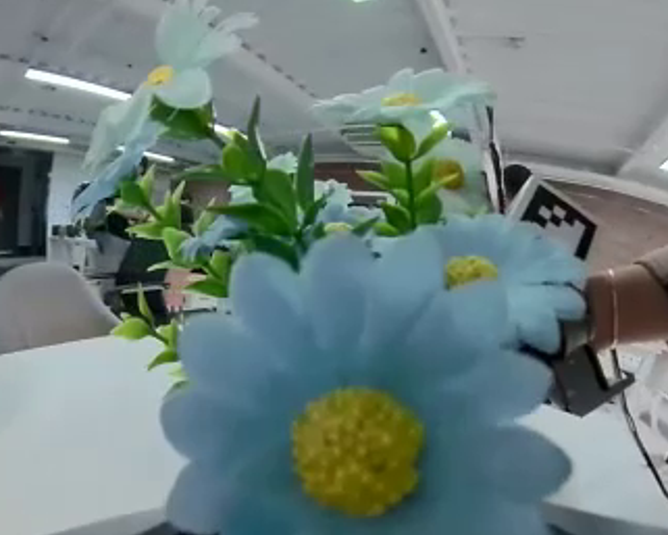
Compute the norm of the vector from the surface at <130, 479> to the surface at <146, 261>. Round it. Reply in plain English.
Measured in 3D, the distance from the surface at <130, 479> to the surface at <146, 261> is 181 centimetres.
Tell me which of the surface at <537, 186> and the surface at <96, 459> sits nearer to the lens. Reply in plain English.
Between the surface at <537, 186> and the surface at <96, 459>, the lens is nearest to the surface at <96, 459>.
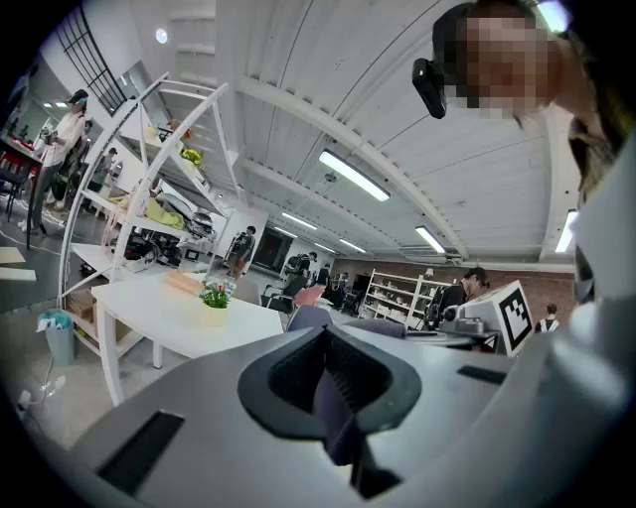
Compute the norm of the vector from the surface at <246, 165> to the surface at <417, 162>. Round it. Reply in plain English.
Measured in 3D, the distance from the surface at <246, 165> to the surface at <417, 162> is 326 centimetres.
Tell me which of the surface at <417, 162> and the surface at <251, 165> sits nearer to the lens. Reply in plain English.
Between the surface at <417, 162> and the surface at <251, 165>, the lens is nearest to the surface at <417, 162>.
